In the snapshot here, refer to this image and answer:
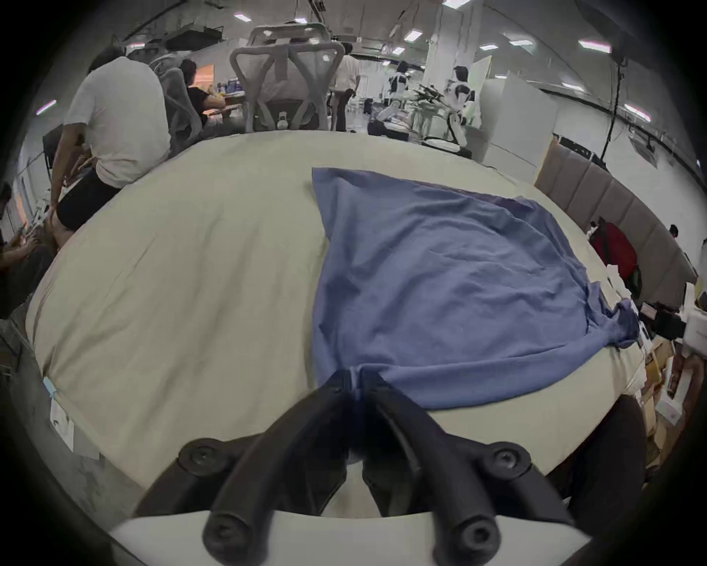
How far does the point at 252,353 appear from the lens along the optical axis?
14.1 cm

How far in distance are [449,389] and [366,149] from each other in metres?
0.69

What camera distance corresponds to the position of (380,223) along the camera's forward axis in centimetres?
26.8

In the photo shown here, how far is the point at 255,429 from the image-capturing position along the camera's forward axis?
0.350ft

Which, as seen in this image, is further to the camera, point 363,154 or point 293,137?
point 293,137

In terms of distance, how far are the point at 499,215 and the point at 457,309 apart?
9.93 inches

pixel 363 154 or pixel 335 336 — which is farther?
pixel 363 154

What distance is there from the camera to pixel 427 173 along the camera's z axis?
48.7 centimetres

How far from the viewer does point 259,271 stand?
7.73 inches

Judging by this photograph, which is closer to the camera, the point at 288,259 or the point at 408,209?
the point at 288,259

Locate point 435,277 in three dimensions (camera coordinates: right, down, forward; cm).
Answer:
(8.7, -0.7, 21.4)

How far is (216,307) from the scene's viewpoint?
162mm

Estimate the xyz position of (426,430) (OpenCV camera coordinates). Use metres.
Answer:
(0.026, 0.053, 0.061)

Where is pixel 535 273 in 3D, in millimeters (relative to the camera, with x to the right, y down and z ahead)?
(283, -16, 247)

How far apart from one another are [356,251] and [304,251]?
0.06 meters

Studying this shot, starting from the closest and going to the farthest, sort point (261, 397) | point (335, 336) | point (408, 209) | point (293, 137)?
1. point (261, 397)
2. point (335, 336)
3. point (408, 209)
4. point (293, 137)

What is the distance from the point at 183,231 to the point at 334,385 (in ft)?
0.98

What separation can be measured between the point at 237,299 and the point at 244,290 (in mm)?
11

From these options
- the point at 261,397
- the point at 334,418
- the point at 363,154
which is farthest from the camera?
the point at 363,154

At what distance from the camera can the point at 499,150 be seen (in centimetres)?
212.7

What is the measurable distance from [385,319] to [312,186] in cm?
27.8

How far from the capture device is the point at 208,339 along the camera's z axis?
141mm

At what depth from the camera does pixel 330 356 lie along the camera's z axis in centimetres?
14.6
